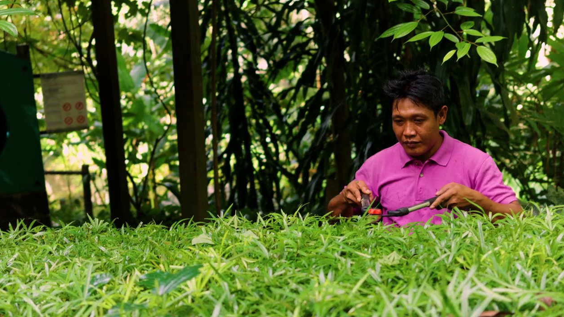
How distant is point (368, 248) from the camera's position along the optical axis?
97 centimetres

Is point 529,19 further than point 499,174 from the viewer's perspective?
Yes

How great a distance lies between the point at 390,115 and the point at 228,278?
190cm

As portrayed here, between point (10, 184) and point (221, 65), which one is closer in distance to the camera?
point (10, 184)

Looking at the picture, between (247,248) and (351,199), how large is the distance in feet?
2.67

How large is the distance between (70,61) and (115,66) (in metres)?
1.66

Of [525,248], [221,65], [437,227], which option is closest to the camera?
[525,248]

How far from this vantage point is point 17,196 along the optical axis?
2.68 meters

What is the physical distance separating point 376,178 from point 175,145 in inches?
128

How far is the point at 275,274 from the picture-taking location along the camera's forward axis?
2.65 feet

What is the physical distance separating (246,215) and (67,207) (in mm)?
3040

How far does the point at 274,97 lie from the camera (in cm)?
412

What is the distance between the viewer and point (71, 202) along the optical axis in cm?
574

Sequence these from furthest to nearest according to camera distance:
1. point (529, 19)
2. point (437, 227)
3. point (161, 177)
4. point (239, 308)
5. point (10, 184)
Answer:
1. point (161, 177)
2. point (10, 184)
3. point (529, 19)
4. point (437, 227)
5. point (239, 308)

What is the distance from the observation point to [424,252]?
90 cm

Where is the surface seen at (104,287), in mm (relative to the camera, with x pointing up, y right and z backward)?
(-198, -273, -842)

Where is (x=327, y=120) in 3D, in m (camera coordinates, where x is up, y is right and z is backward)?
(0.20, 0.23, -2.82)

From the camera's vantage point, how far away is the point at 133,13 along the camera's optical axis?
3.46 m

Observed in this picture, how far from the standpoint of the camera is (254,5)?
5.02 meters

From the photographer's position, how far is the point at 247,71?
3689mm

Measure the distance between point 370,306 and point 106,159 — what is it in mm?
1991

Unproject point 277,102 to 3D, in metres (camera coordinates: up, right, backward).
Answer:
(0.40, -0.03, -3.89)

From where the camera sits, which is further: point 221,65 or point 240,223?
point 221,65
